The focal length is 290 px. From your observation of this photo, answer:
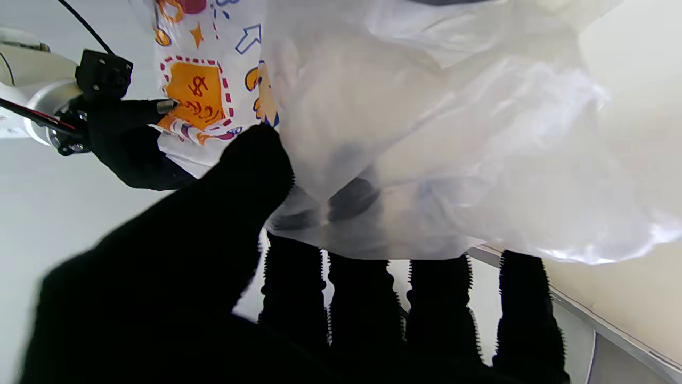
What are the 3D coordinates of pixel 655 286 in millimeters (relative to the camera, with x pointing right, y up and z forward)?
(379, -113, 349)

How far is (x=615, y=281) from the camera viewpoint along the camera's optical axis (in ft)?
1.248

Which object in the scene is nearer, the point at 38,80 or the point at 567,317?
the point at 38,80

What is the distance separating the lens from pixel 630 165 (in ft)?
1.151

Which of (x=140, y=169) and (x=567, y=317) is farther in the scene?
(x=567, y=317)

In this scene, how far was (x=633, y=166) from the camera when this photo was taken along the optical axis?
0.349 m

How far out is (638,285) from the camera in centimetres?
36.3

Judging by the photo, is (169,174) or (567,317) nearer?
(169,174)

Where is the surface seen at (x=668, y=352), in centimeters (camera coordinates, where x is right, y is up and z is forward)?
(40.1, -19.8, 35.1)

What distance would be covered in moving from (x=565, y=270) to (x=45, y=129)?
26.00 inches

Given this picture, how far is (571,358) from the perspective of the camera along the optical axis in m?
0.445

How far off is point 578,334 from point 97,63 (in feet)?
2.290

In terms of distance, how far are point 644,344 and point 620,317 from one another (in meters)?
0.039

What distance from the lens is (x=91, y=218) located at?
72.3 centimetres

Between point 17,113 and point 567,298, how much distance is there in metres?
0.699

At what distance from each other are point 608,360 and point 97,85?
0.714 m

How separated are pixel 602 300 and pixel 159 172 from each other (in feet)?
1.901

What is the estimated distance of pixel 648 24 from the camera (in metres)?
0.317

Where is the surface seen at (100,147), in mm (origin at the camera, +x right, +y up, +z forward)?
(-236, 45, 278)

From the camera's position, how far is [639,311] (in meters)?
0.366

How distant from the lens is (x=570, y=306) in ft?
1.419
